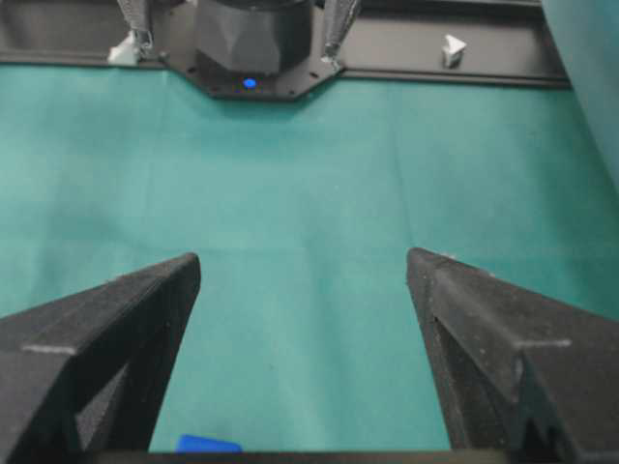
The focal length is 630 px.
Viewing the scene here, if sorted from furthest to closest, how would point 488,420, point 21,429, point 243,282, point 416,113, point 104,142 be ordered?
point 416,113
point 104,142
point 243,282
point 488,420
point 21,429

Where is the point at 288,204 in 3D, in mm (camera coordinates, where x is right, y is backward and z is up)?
(-14, -563, 33)

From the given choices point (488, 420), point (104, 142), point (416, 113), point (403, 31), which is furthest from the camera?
point (403, 31)

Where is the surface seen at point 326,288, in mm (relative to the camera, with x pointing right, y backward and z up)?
(18, -511, -38)

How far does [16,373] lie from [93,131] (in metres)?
0.549

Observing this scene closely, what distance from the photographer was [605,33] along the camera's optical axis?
646 mm

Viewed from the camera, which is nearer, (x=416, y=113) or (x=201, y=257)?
(x=201, y=257)

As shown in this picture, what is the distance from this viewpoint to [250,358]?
466 millimetres

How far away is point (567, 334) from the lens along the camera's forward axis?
9.3 cm

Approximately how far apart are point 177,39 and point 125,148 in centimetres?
15.4

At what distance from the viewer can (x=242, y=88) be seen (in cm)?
62.8

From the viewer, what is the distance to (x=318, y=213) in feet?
1.838

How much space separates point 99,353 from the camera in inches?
4.00

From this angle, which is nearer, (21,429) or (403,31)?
(21,429)

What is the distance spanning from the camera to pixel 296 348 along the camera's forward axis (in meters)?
0.475

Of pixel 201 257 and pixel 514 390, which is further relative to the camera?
pixel 201 257

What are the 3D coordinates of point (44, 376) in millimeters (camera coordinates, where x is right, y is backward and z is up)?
(-35, -84, -18)

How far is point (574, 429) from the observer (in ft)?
0.257

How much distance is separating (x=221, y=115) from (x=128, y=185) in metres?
0.125

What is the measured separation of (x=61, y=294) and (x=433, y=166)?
355 mm

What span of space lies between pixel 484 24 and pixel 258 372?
1.739 feet

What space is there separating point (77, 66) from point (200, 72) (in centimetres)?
12.9

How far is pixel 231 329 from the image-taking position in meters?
0.479
